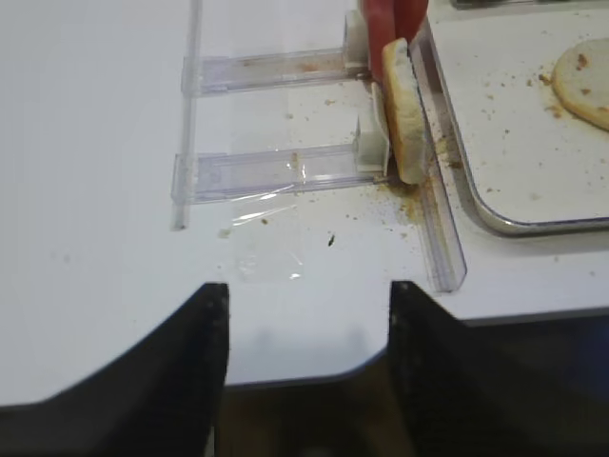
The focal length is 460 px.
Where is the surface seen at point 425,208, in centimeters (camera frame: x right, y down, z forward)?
(8.1, 0.1, 31.5)

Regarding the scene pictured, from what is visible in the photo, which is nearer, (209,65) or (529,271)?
(529,271)

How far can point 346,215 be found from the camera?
12.47 inches

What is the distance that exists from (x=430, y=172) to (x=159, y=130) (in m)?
0.208

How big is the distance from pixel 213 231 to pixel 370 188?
0.112 m

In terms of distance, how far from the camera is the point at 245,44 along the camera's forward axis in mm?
410

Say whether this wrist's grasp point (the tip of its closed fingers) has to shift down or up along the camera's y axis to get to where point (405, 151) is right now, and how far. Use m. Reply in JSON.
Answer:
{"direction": "up", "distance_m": 0.059}

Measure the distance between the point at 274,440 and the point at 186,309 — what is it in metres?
0.188

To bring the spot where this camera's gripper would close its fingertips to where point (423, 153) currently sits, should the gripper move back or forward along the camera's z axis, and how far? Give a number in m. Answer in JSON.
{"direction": "forward", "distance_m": 0.148}

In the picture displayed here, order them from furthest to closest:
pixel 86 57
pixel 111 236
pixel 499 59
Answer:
pixel 86 57 → pixel 499 59 → pixel 111 236

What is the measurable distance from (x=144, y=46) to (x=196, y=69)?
0.060 m

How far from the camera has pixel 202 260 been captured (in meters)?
0.307

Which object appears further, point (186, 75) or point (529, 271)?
point (186, 75)

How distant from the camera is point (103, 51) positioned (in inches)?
16.40

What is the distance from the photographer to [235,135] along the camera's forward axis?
35.8 cm

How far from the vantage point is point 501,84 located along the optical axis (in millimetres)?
363

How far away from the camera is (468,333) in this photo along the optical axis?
0.089 metres

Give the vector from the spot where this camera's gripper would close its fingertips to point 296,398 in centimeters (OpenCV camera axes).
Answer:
(-0.6, 8.1, 14.4)

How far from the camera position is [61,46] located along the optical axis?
0.424 metres

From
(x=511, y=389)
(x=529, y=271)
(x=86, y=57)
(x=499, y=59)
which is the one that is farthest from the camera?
(x=86, y=57)

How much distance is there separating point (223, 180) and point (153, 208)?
0.171ft

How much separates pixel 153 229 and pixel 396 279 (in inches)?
6.54

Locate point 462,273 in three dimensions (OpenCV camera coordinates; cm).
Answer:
(9.7, 4.2, 29.0)

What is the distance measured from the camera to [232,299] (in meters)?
0.292

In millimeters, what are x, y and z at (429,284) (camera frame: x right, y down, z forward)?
(76, 48, 288)

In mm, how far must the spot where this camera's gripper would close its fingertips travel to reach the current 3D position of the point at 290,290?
173
